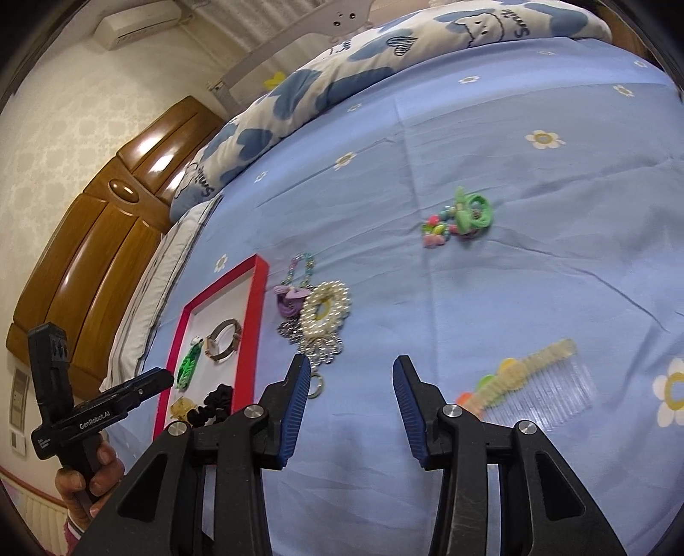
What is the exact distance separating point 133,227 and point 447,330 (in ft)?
4.171

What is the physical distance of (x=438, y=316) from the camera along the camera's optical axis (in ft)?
0.635

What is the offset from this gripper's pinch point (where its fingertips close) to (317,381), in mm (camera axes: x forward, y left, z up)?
(93, 28, -40)

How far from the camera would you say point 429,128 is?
34.4cm

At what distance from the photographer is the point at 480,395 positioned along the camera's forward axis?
0.135 m

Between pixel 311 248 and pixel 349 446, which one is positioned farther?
pixel 311 248

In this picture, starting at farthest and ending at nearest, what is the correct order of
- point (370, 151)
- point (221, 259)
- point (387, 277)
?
point (221, 259) → point (370, 151) → point (387, 277)

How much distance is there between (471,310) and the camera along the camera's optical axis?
0.180 m

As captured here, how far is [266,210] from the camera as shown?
19.93 inches

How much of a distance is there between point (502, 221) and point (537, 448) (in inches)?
8.01

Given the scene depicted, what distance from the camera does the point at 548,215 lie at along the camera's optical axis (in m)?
0.175

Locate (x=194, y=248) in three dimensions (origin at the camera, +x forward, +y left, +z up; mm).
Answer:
(712, 477, 143)

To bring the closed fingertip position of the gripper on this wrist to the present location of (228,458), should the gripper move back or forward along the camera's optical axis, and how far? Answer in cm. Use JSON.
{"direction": "back", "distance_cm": 7.3}

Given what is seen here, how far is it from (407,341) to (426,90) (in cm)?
56.5

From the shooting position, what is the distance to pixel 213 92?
3.940 feet

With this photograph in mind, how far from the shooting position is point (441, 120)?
1.111 feet

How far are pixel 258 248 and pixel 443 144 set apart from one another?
34.1 cm

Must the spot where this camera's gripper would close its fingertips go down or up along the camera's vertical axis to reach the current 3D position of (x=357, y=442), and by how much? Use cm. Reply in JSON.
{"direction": "down", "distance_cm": 7.0}

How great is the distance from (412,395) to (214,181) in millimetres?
1039

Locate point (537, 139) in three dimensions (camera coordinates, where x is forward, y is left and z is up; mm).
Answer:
(217, -232, 190)

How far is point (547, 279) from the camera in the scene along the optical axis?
0.504 ft

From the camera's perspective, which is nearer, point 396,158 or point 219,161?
point 396,158

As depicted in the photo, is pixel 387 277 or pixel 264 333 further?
pixel 264 333

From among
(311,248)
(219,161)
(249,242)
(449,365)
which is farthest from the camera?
(219,161)

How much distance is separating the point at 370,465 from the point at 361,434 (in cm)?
2.5

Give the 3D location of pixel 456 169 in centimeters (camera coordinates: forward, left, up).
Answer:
(26.7, -12.8, 14.8)

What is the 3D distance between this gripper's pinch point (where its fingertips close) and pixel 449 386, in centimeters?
7.7
